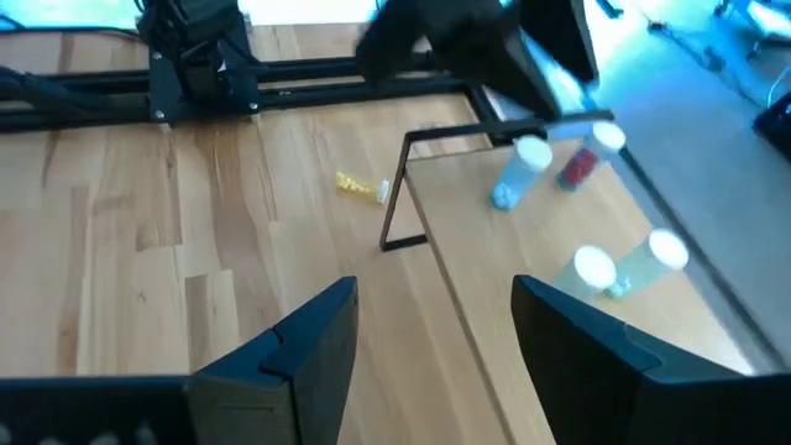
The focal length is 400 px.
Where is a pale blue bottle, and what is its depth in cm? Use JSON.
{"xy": [532, 156], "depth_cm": 27.7}
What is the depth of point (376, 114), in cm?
56.5
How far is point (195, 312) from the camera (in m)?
0.38
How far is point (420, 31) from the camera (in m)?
0.21
